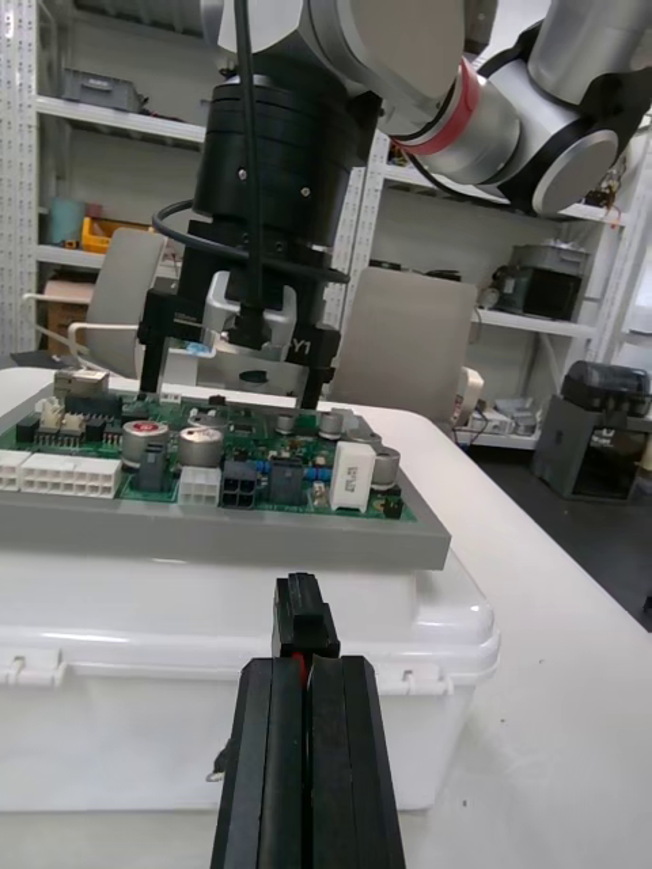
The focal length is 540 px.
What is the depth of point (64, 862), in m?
0.207
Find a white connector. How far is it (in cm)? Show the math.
Location: (193, 486)
Opposite edges: (179, 486), (219, 486)
Span in pixels = 219 − 179 = 40 px
Physical span ≈ 1.4 cm
Depth = focal length × physical span / span in pixels = 540 × 1.4 / 40 = 18.9 cm
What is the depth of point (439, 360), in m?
1.912
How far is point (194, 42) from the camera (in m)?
2.409
